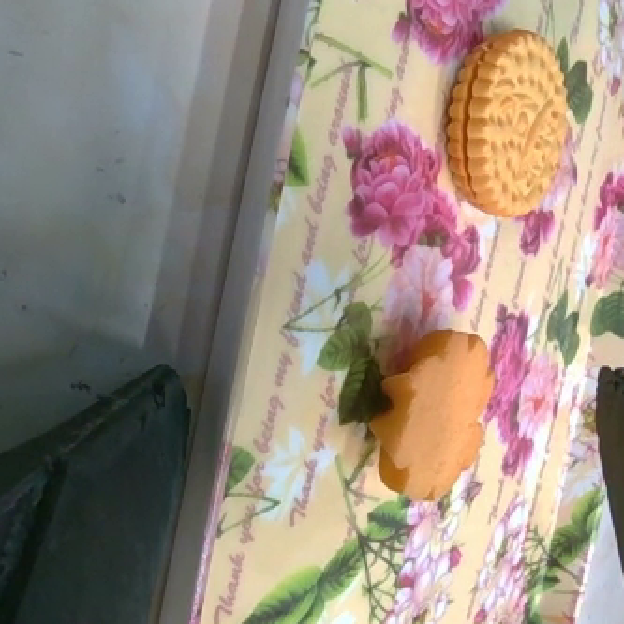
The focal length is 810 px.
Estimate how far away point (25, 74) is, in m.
0.12
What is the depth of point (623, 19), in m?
0.28
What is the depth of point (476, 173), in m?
0.20
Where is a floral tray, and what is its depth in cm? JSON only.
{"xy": [383, 613], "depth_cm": 22.3}
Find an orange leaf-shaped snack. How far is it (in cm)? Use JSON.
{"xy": [426, 430], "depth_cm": 19.4}
